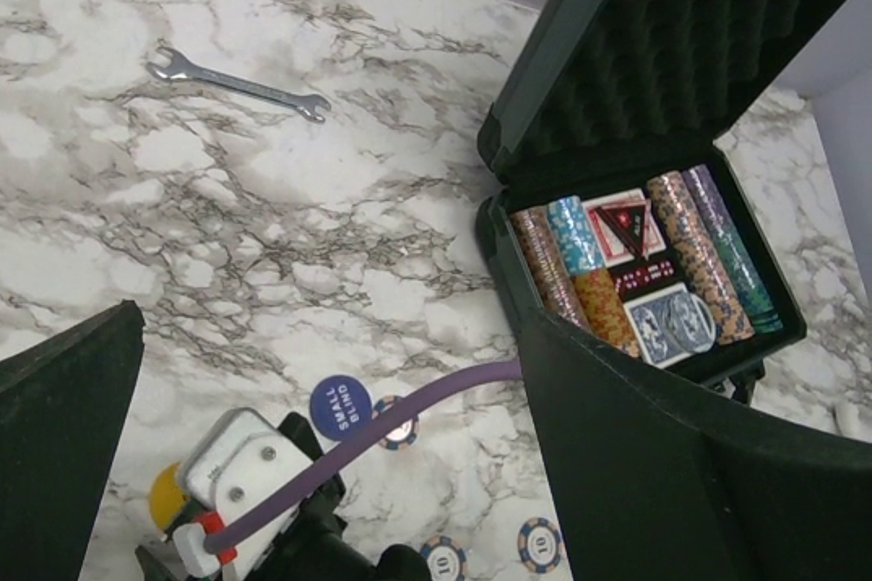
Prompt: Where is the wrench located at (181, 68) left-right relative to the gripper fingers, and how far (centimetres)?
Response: Something like 13.4 cm to the left.

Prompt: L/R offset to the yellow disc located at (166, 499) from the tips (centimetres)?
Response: Around 11.4 cm to the left.

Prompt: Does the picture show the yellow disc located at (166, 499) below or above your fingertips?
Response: In the picture, the yellow disc located at (166, 499) is below the fingertips.

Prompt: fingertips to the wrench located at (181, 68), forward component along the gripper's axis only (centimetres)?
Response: Looks like 35.1 cm.

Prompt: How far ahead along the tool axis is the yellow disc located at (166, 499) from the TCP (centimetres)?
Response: It's 5.1 cm.

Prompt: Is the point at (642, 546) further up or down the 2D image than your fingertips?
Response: The point at (642, 546) is further down in the 2D image.

